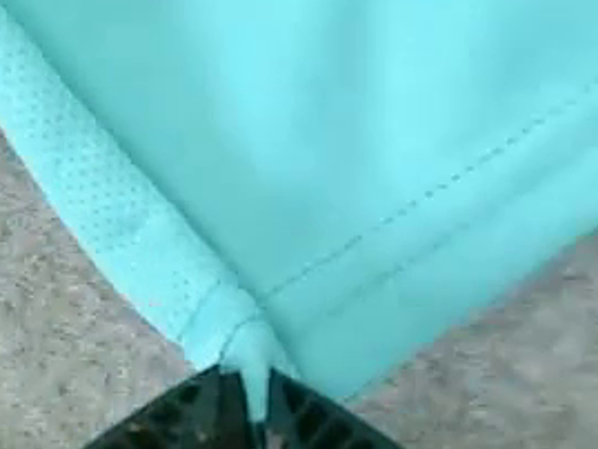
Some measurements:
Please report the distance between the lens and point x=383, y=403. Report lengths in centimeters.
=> 21.8 centimeters
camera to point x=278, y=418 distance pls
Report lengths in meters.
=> 0.124 meters
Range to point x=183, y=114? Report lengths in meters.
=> 0.179 meters
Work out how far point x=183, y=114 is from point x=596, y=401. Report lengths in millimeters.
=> 106 millimeters
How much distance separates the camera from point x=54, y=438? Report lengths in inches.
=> 9.1 inches
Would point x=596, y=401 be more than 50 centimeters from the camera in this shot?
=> no
